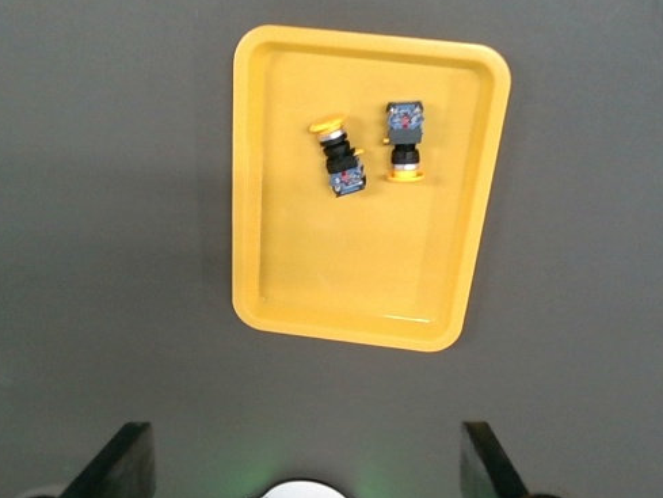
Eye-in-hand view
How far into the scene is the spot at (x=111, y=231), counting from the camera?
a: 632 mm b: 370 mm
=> a
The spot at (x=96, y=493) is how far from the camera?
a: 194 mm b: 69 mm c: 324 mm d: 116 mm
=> d
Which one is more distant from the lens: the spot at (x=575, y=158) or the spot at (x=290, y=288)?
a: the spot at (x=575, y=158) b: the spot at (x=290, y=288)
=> b
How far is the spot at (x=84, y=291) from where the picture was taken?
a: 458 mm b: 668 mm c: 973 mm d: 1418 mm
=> b
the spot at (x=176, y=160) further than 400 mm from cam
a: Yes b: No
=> a
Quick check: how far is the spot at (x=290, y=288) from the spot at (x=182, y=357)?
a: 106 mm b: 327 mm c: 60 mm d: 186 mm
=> d
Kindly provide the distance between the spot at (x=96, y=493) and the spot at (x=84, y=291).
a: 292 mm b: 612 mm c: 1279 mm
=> b
